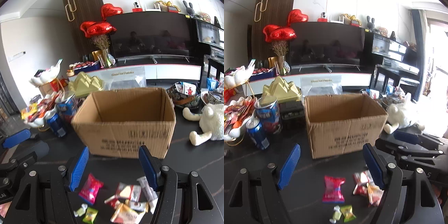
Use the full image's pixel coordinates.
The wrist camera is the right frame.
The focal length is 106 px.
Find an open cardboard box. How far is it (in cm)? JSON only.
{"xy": [345, 124], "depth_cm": 25.1}
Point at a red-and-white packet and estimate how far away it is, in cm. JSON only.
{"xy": [361, 182], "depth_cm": 25.1}
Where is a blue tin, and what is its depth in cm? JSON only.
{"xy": [268, 114], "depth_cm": 33.1}
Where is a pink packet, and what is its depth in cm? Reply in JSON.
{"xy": [334, 189], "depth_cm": 22.8}
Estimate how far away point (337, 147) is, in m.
0.308
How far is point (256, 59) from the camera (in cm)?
120.2
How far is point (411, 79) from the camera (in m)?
1.446
